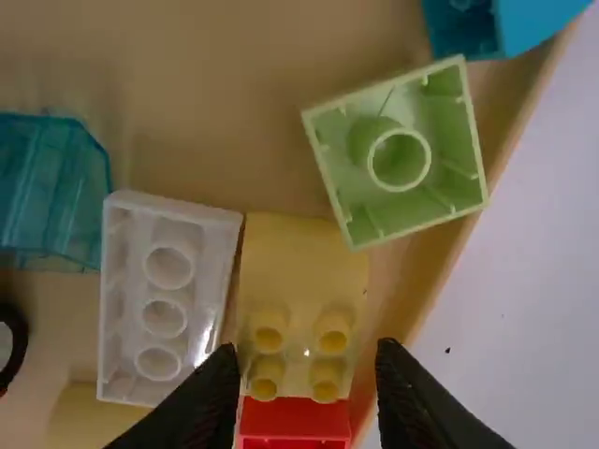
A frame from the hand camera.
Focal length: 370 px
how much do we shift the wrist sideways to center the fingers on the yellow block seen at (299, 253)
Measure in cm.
Around 0.2 cm left.
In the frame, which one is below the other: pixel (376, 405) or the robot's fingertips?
In the frame, pixel (376, 405) is below the robot's fingertips.
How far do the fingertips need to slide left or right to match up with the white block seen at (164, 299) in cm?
3.9 cm left.
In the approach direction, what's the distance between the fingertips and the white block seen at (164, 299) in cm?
The white block seen at (164, 299): 1.0 cm.
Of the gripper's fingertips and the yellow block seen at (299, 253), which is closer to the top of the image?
The yellow block seen at (299, 253) is nearer the top of the image than the gripper's fingertips.
